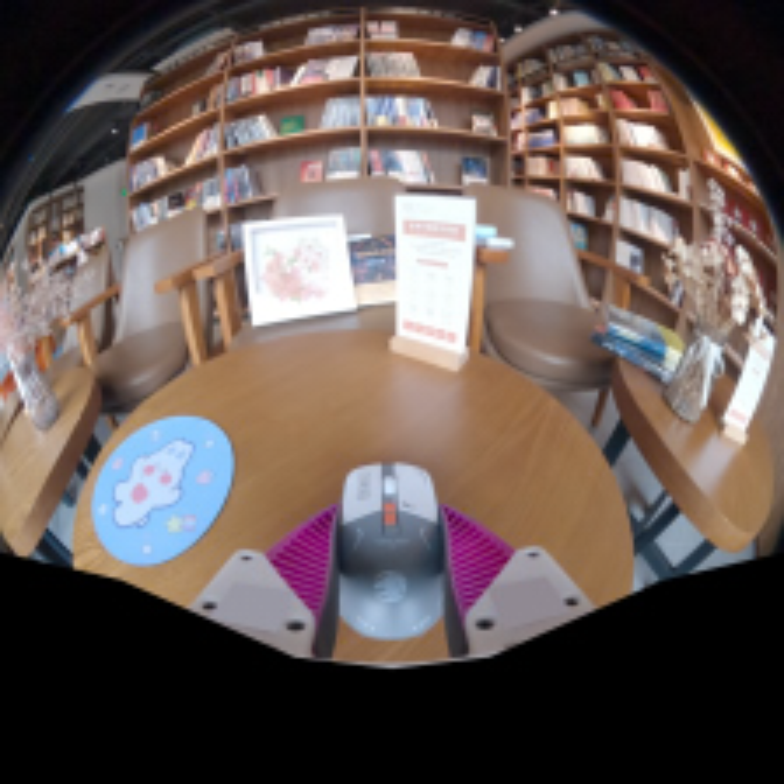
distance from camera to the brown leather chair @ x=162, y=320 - 86.4cm.
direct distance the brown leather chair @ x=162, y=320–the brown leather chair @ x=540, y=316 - 128.6cm.
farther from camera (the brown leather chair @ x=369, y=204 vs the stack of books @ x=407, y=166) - The stack of books.
